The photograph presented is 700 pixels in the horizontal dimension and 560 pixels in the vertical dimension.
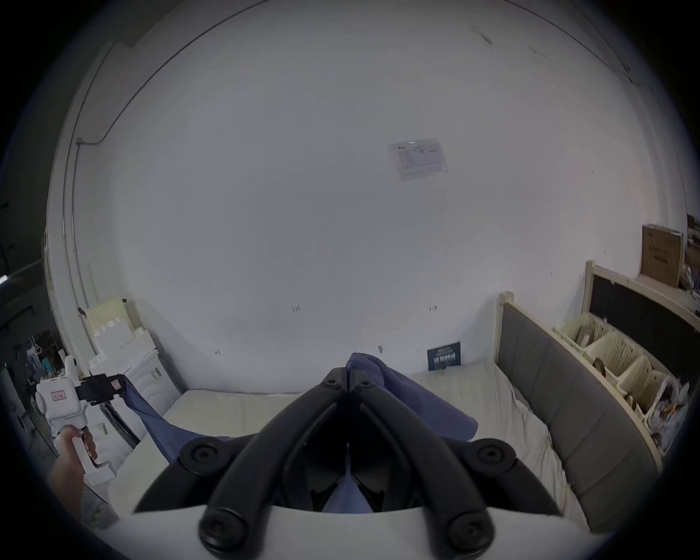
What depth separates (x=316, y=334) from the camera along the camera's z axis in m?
0.94

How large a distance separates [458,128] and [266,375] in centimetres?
158.1

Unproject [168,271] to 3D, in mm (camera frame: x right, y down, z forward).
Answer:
(-1111, -54, 946)

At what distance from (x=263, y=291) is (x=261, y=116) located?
2.711ft

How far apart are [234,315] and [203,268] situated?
0.30 metres

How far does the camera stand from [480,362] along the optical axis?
83.3 centimetres

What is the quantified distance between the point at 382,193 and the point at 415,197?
13.4cm

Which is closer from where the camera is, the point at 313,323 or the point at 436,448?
the point at 436,448

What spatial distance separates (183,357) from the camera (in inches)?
44.18

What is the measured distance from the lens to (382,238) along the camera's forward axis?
0.81 metres

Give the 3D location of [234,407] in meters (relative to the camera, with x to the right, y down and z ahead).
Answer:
(-0.642, 0.704, 0.893)

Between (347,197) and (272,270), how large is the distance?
1.480 ft

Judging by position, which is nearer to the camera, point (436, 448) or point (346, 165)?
point (436, 448)

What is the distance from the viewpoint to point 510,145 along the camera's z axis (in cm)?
63.3

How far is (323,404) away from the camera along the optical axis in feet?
0.24

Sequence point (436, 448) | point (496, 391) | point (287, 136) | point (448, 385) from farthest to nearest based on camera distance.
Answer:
point (448, 385)
point (287, 136)
point (496, 391)
point (436, 448)

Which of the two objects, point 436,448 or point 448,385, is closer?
point 436,448

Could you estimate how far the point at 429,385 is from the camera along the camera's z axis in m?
0.83

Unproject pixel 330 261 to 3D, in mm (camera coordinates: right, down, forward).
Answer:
(-83, -79, 851)

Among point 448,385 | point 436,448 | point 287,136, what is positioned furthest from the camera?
point 448,385

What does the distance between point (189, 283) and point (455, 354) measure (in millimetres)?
1487

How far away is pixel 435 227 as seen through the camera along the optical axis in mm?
779

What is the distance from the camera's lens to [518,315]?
62.6cm
